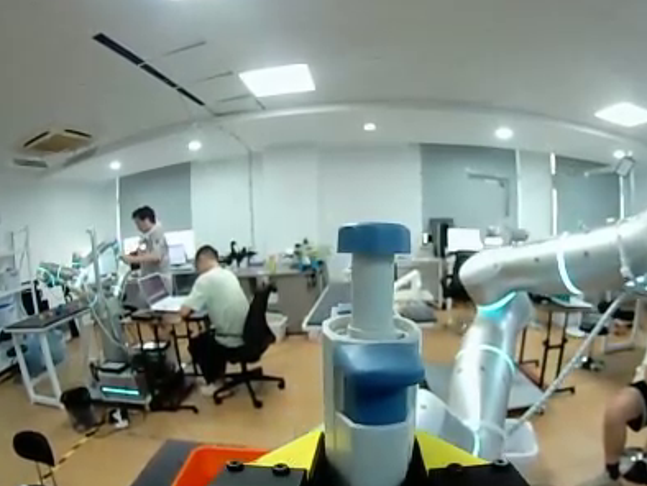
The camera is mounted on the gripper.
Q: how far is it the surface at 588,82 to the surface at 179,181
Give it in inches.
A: 233.5 inches
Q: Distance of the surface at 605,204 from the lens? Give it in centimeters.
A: 494.0 centimeters
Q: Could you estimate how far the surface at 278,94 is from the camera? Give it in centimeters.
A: 337.4 centimeters
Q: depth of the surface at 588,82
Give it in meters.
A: 2.305 meters
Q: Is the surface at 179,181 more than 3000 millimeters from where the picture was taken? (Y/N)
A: Y
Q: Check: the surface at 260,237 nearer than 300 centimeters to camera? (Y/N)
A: N
